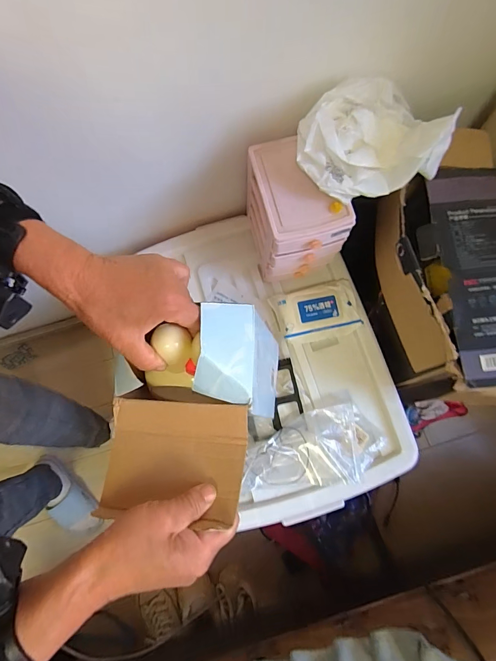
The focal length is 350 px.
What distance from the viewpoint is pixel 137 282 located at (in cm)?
29.9

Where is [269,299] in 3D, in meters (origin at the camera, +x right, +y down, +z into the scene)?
(0.044, -0.064, 0.732)

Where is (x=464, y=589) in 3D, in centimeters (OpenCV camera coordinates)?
(34.6, 41.4, 56.4)

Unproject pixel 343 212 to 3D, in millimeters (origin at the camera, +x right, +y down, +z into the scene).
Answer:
(152, -187, 559)

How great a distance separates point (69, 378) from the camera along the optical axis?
3.582ft

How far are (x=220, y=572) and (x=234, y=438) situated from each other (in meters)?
0.855

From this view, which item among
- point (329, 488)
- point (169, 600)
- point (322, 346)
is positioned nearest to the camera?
point (329, 488)

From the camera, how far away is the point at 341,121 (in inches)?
20.34

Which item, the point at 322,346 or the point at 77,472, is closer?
the point at 322,346

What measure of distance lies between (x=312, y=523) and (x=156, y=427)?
74.5 centimetres

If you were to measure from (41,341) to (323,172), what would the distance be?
1019mm

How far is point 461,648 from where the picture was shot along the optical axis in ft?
1.505

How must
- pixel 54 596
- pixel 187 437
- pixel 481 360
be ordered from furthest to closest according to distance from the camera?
pixel 481 360
pixel 187 437
pixel 54 596

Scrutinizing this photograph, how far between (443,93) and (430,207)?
38.5 centimetres

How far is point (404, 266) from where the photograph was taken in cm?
55.6

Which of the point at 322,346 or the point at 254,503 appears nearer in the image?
the point at 254,503

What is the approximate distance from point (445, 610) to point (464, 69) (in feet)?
3.109

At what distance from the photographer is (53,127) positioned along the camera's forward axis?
0.522 meters

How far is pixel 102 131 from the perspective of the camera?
547mm

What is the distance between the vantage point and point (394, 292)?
0.661m

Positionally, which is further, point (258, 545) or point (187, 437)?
point (258, 545)

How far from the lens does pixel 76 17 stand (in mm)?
400

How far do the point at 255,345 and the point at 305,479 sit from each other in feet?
1.278
